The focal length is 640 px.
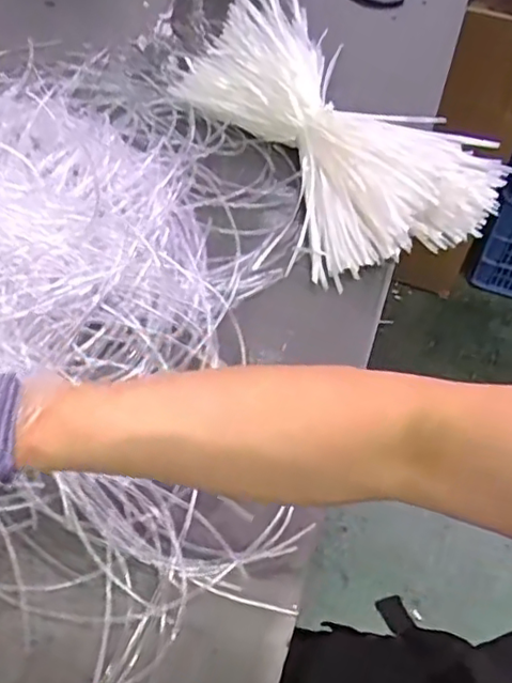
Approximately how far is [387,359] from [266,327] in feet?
2.82

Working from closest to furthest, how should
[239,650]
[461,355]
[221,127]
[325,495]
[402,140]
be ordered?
[325,495], [239,650], [402,140], [221,127], [461,355]

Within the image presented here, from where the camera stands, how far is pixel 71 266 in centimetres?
55.7

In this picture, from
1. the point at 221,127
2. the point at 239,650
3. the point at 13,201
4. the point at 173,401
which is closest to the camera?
the point at 173,401

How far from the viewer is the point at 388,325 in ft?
5.06

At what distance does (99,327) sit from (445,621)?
956 millimetres

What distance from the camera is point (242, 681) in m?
0.48

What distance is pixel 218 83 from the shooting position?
792mm

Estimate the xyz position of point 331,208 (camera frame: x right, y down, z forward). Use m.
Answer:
(0.082, -0.144, 0.690)

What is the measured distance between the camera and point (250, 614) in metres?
0.50

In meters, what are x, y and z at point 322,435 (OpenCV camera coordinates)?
(0.035, 0.049, 0.334)

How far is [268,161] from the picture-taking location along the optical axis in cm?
78.3

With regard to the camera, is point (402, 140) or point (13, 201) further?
point (402, 140)

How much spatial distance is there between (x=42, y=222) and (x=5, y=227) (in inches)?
1.17

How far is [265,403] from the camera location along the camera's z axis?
1.109 feet

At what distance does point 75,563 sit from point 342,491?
0.884 feet

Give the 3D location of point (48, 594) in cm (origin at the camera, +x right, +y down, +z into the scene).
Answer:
(-16.2, 19.8, 50.4)

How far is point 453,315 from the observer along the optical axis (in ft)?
5.28

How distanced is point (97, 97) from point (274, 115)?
249 millimetres

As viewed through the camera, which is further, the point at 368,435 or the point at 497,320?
the point at 497,320

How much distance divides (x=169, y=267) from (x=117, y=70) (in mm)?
386

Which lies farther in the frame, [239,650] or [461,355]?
[461,355]

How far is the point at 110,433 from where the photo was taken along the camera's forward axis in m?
0.31
